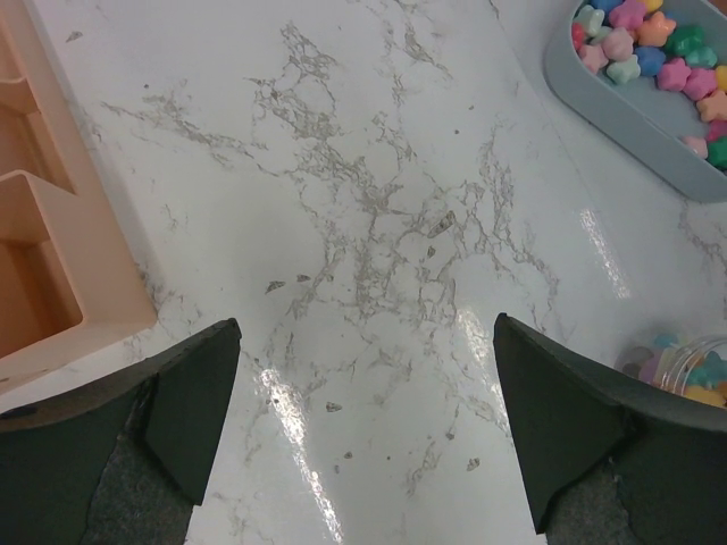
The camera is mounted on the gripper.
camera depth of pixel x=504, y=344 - 5 in
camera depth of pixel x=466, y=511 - 12 in
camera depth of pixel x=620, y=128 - 13 in
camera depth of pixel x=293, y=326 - 12 in
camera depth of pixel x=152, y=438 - 4 in
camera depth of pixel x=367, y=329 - 12 in
